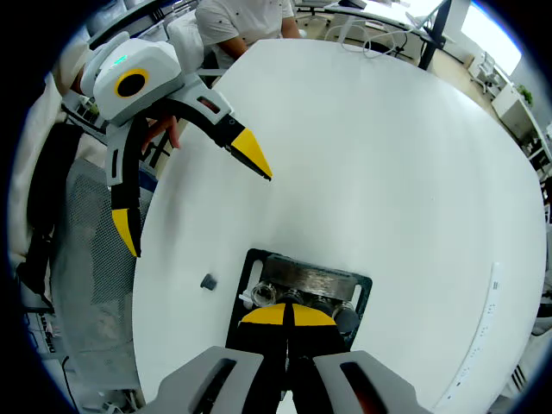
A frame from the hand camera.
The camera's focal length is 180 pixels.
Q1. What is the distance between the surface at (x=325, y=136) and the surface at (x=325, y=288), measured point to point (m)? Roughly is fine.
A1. It's about 0.18 metres.

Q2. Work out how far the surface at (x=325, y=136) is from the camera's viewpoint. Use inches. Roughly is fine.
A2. 9 inches from the camera.

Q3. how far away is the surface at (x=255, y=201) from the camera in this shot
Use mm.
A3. Maybe 206 millimetres.

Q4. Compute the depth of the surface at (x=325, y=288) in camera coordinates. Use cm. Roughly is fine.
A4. Its depth is about 14 centimetres.

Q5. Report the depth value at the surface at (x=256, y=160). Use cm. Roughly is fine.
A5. About 15 centimetres.

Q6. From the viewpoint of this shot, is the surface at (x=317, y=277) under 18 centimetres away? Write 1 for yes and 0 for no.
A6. 1

